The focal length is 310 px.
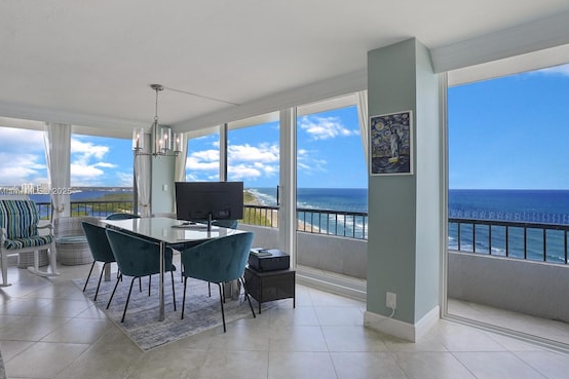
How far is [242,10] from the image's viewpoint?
2.03 metres

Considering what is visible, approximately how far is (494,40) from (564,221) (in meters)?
1.84

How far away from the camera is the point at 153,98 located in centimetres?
406

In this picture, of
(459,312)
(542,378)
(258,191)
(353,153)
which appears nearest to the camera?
(542,378)

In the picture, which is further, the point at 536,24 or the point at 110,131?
the point at 110,131

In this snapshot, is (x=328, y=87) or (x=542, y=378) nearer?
(x=542, y=378)

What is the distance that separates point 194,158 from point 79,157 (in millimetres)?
1945

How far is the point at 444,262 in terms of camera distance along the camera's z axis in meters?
2.88

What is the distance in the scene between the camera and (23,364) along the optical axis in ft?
6.34

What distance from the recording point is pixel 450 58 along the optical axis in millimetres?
2626

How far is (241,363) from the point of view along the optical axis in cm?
205

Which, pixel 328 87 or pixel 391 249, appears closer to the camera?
pixel 391 249

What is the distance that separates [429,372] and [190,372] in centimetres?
155

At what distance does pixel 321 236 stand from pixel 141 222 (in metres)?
2.37

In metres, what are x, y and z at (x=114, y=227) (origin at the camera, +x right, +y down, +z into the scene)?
(-1.91, 0.43, 3.32)

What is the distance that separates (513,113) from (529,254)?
1.45m

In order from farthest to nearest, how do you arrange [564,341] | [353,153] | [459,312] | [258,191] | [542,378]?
[258,191], [353,153], [459,312], [564,341], [542,378]

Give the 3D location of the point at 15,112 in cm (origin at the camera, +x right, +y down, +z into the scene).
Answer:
(-393, -113, 427)

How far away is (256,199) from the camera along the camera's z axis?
16.1ft

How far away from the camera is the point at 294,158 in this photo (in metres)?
4.00

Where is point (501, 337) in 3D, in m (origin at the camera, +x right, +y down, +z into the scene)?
(1.75, 1.20, 2.55)

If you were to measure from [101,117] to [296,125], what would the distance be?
11.4 ft

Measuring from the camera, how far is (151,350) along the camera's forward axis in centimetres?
216
